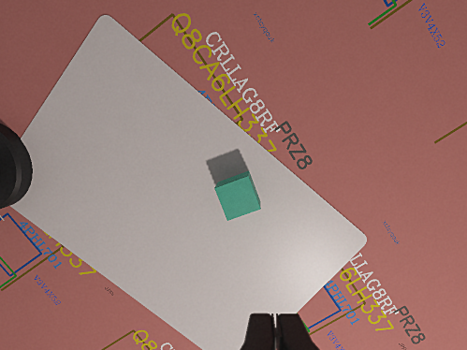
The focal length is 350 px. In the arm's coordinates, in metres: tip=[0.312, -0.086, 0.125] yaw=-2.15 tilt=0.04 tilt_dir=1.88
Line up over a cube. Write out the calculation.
Cube: pixel (238, 196)
Where the gripper would land: (262, 198)
Gap right in the image ≈ -0.023 m
Gap up in the image ≈ 0.010 m
Image right, in the arm's axes = (cos(yaw), sin(yaw)) = (cos(-2.15), sin(-2.15)) = (-0.547, -0.837)
Image up, in the arm's axes = (-sin(yaw), cos(yaw)) = (0.837, -0.547)
Move = gap right × image right + gap up × image up = -0.023 × (-0.547, -0.837) + 0.010 × (0.837, -0.547) = (0.021, 0.014) m
New position = tip + move = (0.312, -0.086) + (0.021, 0.014) = (0.333, -0.072) m
Length of the move = √(0.021² + 0.014²) = 0.025 m
Already lined up (within 0.02 m)? 0.025 ≥ 0.02, so no
